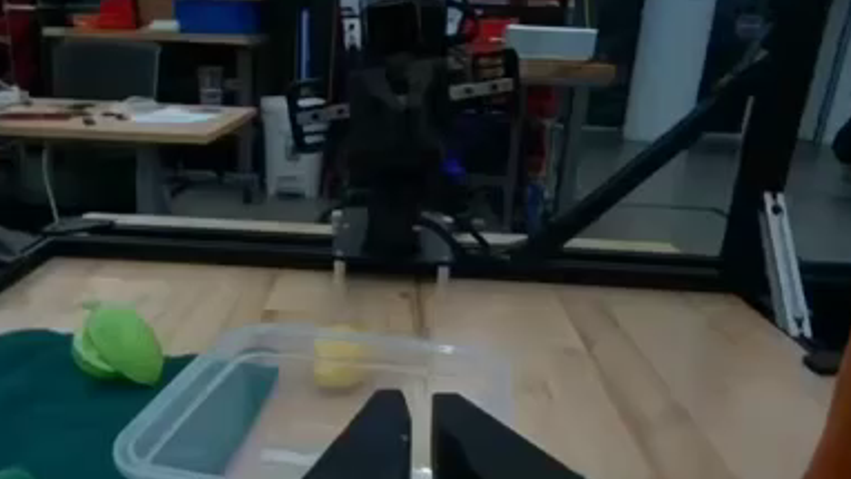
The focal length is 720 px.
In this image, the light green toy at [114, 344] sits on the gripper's left.
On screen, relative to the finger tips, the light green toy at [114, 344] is higher.
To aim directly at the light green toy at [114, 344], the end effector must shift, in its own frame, down.
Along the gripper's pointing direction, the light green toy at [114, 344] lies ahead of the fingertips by 36 cm.
